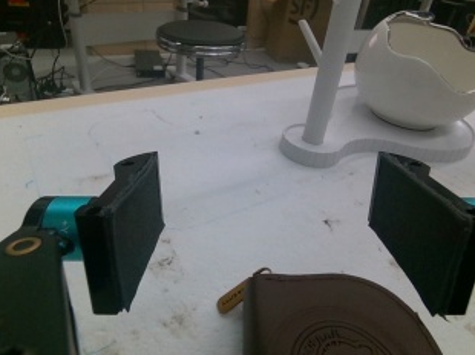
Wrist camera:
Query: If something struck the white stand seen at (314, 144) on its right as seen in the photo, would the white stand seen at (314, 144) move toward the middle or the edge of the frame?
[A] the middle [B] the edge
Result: A
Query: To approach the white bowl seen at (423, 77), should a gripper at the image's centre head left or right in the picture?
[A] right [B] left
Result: A
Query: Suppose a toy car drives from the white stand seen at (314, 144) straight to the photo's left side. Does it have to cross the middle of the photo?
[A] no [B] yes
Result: B
